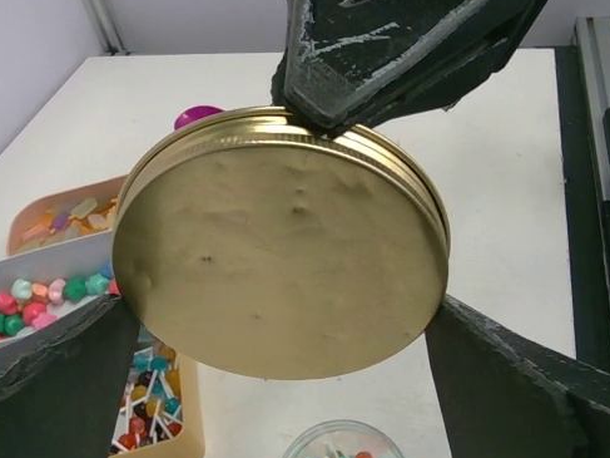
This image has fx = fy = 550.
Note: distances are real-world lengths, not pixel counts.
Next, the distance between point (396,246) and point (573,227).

about 45.3 centimeters

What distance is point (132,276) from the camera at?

about 13.1 centimeters

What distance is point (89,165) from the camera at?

about 67.6 centimeters

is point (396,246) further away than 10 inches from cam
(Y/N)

N

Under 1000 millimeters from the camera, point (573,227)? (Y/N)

Y

